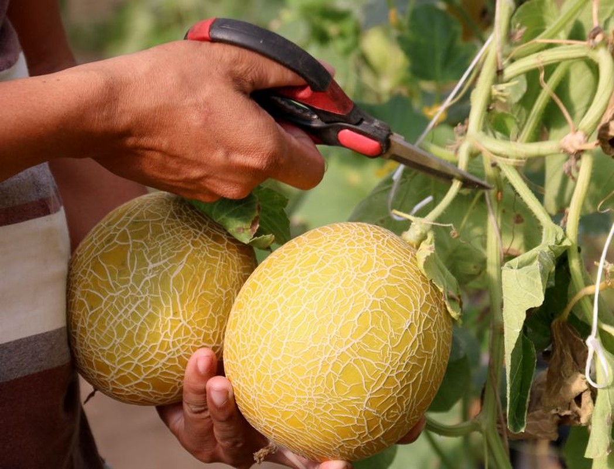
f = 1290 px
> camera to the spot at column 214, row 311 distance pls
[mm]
827
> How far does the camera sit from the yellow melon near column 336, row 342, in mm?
760
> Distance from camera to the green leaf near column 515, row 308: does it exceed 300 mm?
yes
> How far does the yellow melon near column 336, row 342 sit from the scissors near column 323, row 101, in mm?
156
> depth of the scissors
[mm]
812
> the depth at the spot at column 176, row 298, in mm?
816
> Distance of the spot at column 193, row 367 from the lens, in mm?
804
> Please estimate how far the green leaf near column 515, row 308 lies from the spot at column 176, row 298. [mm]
213
